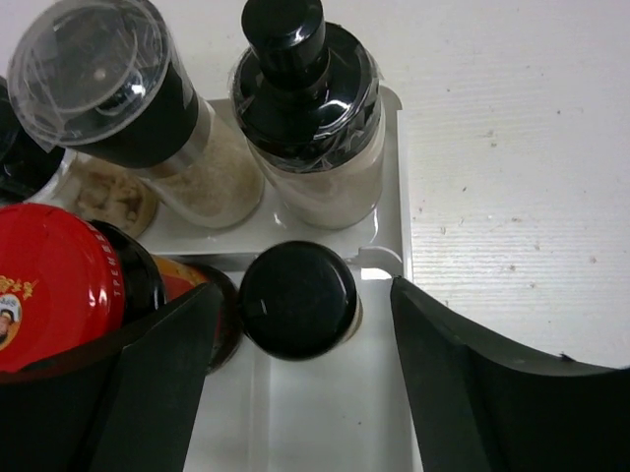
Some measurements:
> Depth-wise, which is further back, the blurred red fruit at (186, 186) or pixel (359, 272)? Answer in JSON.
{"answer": null}
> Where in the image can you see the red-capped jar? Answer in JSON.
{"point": [49, 285]}
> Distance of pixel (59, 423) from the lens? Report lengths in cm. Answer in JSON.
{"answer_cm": 6.0}
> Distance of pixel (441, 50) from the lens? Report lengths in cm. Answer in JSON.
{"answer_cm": 26.5}
